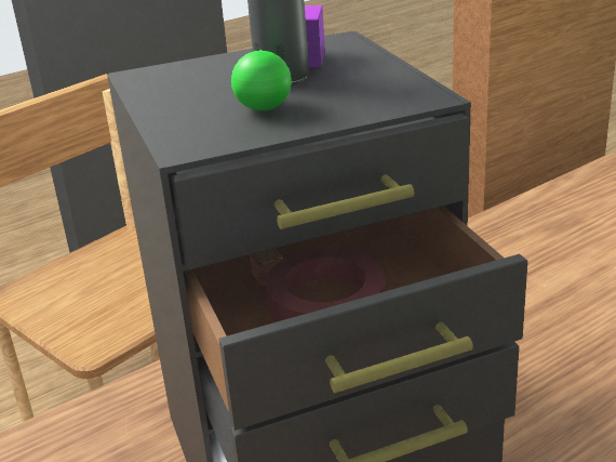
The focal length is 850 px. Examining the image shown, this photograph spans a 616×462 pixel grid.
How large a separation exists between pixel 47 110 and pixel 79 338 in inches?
19.80

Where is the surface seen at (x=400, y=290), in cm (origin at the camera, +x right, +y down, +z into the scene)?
(7.3, 4.7, 67.1)

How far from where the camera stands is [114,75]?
86.7 cm

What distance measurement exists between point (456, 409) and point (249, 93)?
0.332 metres

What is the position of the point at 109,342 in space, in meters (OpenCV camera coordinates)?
(-0.396, 0.222, 1.711)

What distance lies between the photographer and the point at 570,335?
46.71 inches

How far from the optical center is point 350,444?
2.377 feet

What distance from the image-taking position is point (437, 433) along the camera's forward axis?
0.710 metres

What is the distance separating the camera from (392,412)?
0.726 metres

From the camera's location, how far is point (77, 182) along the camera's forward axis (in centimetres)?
251.7

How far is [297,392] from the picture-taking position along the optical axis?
26.41 inches

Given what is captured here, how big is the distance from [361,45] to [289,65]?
0.451 feet

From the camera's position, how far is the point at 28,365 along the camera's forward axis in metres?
2.418

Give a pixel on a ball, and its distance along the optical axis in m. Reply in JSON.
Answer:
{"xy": [260, 80], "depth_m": 0.721}
